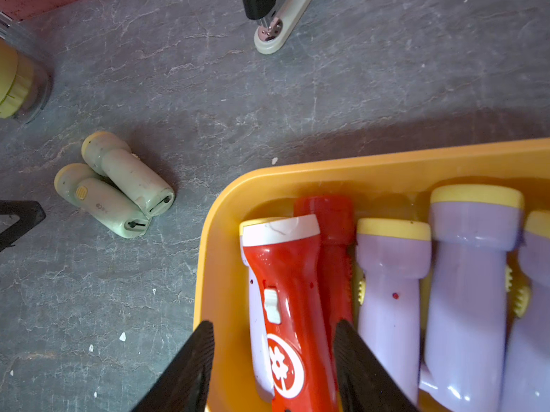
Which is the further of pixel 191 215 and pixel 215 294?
pixel 191 215

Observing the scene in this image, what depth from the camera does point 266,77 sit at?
0.256m

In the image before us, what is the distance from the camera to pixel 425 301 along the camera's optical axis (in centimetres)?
15.7

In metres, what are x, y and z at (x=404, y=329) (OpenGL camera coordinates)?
(0.076, -0.068, -0.143)

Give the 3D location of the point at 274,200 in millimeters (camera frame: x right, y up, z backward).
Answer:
(-1, 5, -188)

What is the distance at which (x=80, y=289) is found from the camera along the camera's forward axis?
289 millimetres

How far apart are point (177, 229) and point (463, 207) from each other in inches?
9.79

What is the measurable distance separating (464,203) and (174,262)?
252 millimetres

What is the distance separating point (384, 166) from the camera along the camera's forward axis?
14.2 cm

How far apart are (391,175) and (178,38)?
0.323 meters

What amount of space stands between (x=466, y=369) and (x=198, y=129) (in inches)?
11.46

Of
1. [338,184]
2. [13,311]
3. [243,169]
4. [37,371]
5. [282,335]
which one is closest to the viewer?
[282,335]

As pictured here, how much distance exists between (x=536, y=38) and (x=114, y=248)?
0.438m

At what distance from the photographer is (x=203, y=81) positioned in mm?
285

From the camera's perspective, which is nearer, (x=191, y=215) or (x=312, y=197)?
(x=312, y=197)

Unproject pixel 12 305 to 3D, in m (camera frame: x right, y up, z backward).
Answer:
(-0.366, -0.129, -0.325)

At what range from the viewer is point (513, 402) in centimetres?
12.7

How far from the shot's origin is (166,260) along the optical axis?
0.841 ft

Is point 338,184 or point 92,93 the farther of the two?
point 92,93

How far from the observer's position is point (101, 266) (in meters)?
0.285

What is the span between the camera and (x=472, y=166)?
136 mm

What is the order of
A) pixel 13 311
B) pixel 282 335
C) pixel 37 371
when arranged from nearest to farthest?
pixel 282 335 → pixel 37 371 → pixel 13 311

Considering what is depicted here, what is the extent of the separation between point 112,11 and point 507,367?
1.956ft
